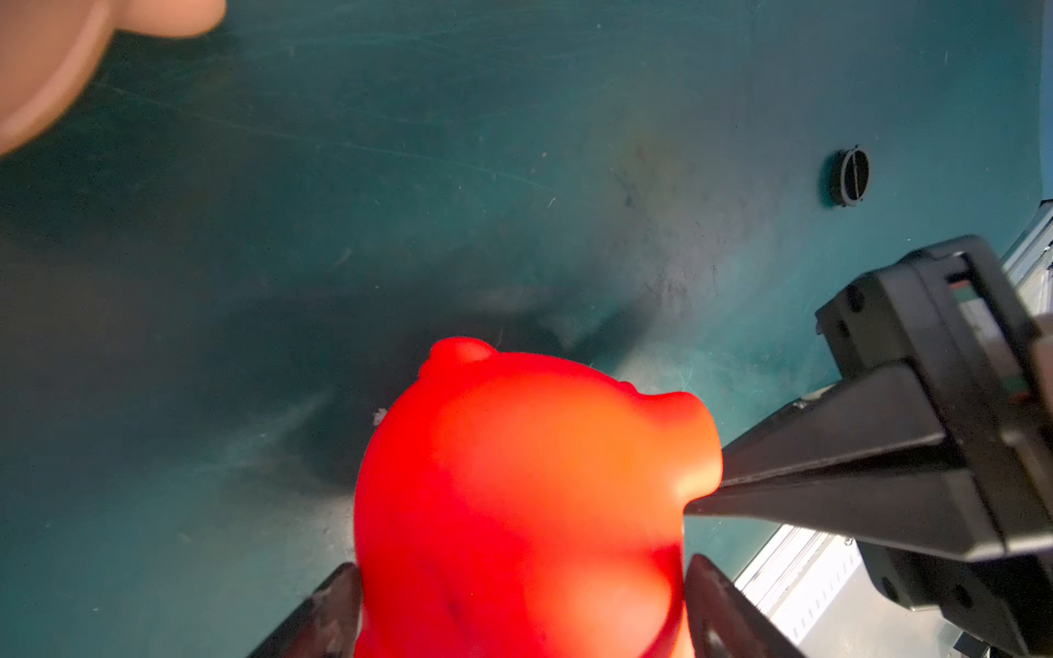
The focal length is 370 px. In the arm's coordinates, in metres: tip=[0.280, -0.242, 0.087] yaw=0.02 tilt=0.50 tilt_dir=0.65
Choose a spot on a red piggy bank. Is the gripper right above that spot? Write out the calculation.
Red piggy bank: pixel (532, 476)
Where the gripper would land: (522, 550)
Error right in the picture ≈ 0.001 m
Error up in the picture ≈ 0.020 m
Picture right, in the arm's axes = (cos(yaw), sin(yaw)) = (cos(0.02), sin(0.02)) = (1.000, 0.020)
Picture up, in the arm's axes = (-sin(yaw), cos(yaw)) = (-0.020, 1.000)
Move = error right * picture right + error up * picture up = 0.001 * (1.000, 0.020) + 0.020 * (-0.020, 1.000) = (0.001, 0.020) m
Target = tip + move = (0.280, -0.242) + (0.001, 0.020) = (0.281, -0.222) m
Distance to move = sqrt(0.001^2 + 0.020^2) = 0.02002 m
Lined up (within 0.02 m)? 0.02002 >= 0.02, so no
